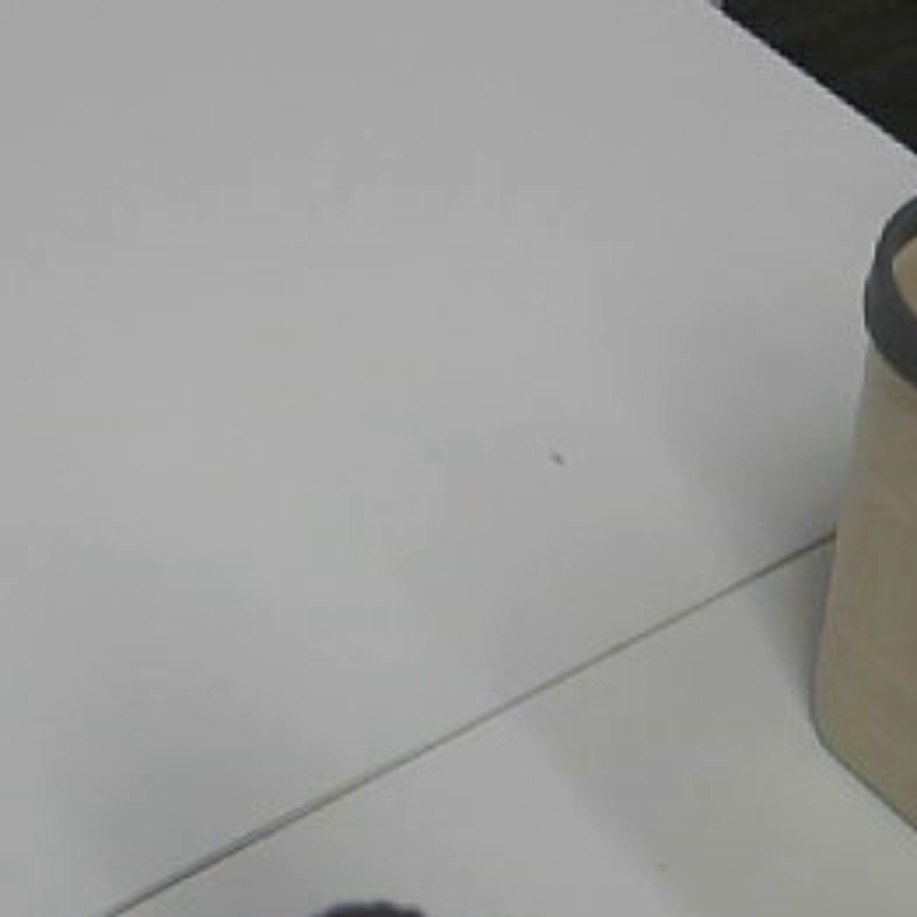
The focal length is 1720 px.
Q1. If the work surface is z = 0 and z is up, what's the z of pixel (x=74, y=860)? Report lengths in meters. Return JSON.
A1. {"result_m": 0.000}

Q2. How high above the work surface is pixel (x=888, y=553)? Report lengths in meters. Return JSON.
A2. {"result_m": 0.121}

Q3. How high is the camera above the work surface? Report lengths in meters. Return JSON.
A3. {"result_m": 0.525}

